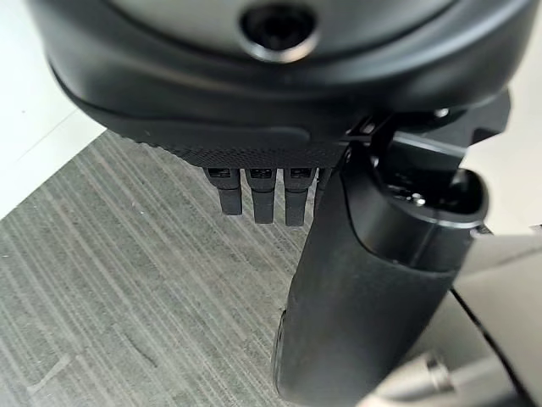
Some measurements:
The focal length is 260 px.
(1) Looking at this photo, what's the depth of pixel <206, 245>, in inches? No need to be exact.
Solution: It's roughly 23 in from the lens.
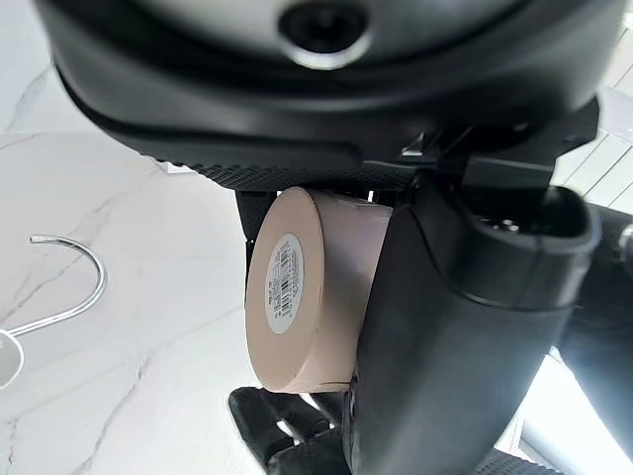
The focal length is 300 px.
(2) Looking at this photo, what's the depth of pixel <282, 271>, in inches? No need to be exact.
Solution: It's roughly 4 in from the lens.
